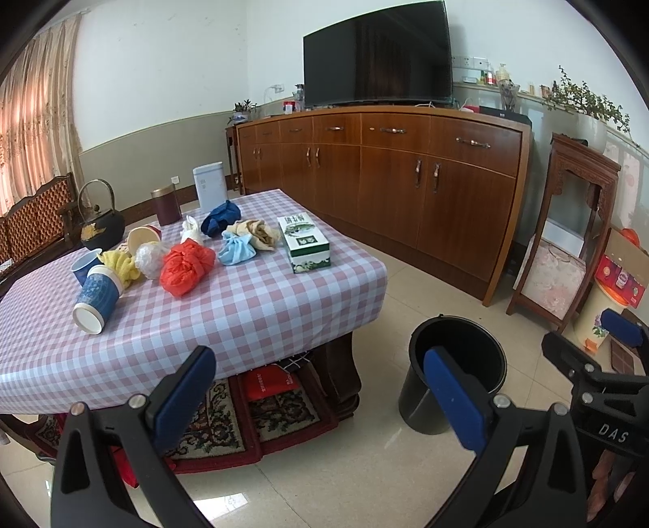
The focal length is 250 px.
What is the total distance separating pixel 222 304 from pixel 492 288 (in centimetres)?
101.2

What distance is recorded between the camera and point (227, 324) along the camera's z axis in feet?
0.883

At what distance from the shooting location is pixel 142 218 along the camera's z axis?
2.185m

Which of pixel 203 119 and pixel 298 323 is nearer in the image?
pixel 298 323

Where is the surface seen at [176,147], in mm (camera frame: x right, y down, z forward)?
(-1510, -1377, 2071)

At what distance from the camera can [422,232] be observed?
3.436 feet

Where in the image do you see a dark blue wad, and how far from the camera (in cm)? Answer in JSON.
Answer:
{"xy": [221, 217], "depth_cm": 44.6}

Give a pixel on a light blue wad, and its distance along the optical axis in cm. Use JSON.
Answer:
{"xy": [237, 252], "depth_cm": 35.5}

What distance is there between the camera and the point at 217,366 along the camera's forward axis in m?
0.285

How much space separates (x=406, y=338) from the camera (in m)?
0.796

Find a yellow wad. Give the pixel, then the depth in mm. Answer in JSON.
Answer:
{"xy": [120, 264], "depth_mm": 305}

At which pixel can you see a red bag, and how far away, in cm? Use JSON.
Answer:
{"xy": [187, 266], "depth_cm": 29.9}

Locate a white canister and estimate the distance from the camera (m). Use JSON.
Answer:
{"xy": [209, 183], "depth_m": 0.566}

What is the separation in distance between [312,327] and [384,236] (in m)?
1.020

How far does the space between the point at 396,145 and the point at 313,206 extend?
29.80 inches

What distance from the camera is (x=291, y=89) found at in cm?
179.9

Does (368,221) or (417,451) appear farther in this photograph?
(368,221)

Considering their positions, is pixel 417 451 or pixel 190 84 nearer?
pixel 417 451

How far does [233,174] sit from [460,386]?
2.956m

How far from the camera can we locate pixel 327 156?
51.34 inches

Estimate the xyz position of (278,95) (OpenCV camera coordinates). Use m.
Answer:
(-0.383, -1.790, 1.950)

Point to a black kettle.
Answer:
(99, 226)

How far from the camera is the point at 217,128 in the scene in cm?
224.4
